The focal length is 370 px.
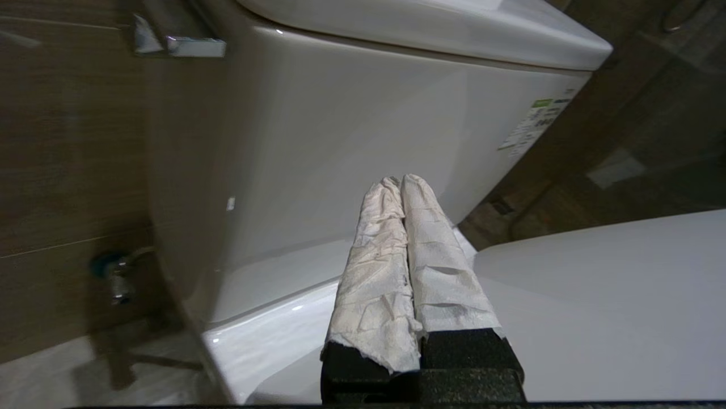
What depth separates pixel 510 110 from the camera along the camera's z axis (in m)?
0.35

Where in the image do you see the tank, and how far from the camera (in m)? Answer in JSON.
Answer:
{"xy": [351, 130], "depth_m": 0.232}

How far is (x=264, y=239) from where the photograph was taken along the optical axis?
0.27m

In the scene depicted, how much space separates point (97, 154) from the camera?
414mm

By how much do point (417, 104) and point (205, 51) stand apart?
139mm

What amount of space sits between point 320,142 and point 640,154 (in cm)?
78.7

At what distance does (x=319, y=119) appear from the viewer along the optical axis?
207 millimetres

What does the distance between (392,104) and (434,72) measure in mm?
35

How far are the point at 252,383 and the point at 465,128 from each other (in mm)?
290

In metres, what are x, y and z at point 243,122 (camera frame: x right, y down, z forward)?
(-0.062, -0.046, 0.188)

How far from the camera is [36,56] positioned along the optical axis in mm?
320

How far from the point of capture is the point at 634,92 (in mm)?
675

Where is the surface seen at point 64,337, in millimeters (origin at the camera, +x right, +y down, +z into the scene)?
(-505, 213, 612)

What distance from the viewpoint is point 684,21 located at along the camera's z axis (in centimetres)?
62.1

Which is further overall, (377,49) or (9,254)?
(9,254)

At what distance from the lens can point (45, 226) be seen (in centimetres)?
44.5

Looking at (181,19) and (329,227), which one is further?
(329,227)

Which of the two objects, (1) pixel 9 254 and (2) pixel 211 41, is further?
(1) pixel 9 254
